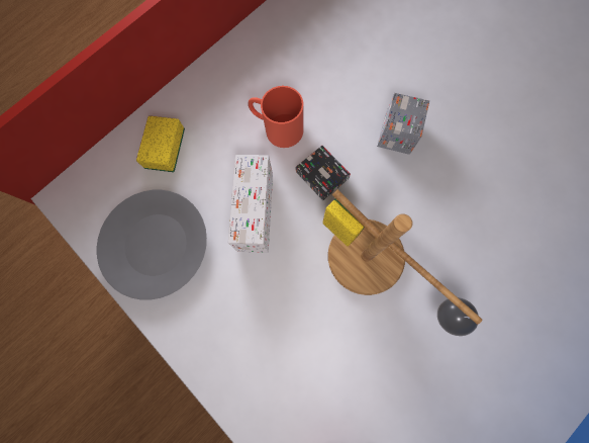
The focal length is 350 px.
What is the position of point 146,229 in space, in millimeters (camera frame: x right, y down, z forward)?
(-298, 15, 698)

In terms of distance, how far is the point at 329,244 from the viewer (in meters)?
0.674

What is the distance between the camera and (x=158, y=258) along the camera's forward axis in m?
0.683

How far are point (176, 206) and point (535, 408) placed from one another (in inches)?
29.28

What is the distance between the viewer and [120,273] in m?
0.669

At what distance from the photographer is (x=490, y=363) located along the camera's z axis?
0.624m

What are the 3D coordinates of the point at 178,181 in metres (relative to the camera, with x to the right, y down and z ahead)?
(-0.243, -0.083, 0.727)

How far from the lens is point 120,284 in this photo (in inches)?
25.85

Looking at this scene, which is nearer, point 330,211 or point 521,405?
point 330,211

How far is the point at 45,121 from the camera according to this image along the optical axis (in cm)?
63.4

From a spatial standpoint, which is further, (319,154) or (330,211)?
(319,154)

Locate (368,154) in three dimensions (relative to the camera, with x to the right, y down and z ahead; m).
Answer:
(0.153, -0.139, 0.731)

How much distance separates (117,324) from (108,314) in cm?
5.4

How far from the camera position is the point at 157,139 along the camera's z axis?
710 mm

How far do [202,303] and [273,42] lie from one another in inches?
23.54

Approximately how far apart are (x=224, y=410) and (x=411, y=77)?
0.768 m

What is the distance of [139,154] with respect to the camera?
702 millimetres

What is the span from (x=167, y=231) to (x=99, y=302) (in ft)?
2.720

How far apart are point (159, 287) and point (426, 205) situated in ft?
1.785

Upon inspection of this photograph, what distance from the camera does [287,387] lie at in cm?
62.2
